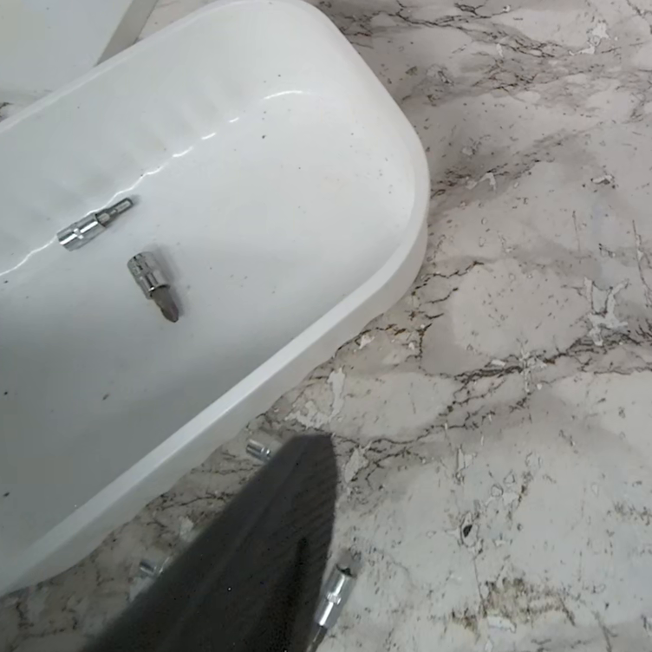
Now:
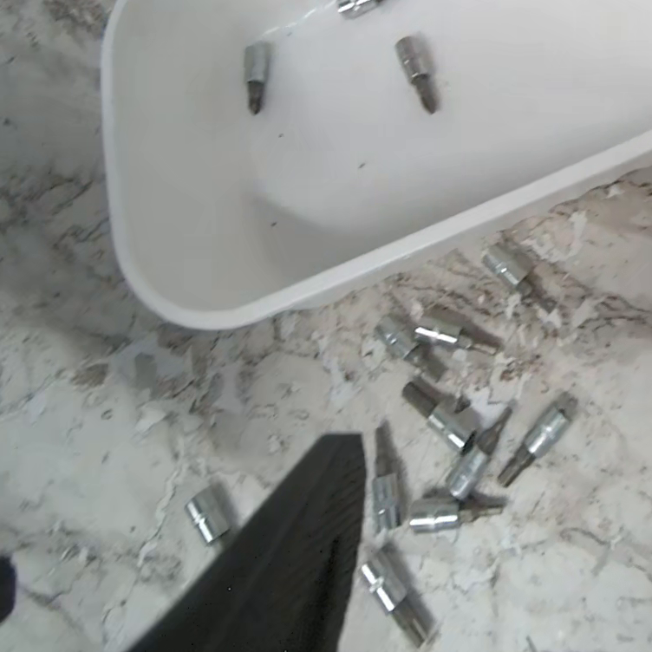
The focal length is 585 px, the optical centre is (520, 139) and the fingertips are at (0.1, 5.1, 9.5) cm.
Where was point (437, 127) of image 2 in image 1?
[182, 332]
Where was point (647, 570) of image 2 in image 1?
out of view
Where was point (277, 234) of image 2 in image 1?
[10, 503]
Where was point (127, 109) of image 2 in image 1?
out of view
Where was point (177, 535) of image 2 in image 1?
out of view
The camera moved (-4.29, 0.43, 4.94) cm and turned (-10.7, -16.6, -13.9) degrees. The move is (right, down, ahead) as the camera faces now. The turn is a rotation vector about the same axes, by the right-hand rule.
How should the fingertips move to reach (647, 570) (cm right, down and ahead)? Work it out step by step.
In image 1: out of view, so can't triangulate
Depth by eye ≈ 20.5 cm
Right of the camera ≈ 4.5 cm
Down from the camera ≈ 14.1 cm
From the fingertips = (right, down, depth) − fingertips = (4.5, 14.1, 20.5) − (0.1, 5.1, 9.5) = (4.4, 9.0, 11.0) cm
Between the fingers? no
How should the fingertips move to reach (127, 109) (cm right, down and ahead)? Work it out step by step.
In image 1: out of view, so can't triangulate
Depth by eye ≈ 23.6 cm
Right of the camera = (x − centre x) × depth ÷ focal length = (127 − 520) × 23.6 ÷ 585 = -15.9 cm
Down from the camera = (y − centre y) × depth ÷ focal length = (109 − 139) × 23.6 ÷ 585 = -1.2 cm
From the fingertips = (right, down, depth) − fingertips = (-15.9, -1.2, 23.6) − (0.1, 5.1, 9.5) = (-16.0, -6.3, 14.1) cm
Between the fingers? no
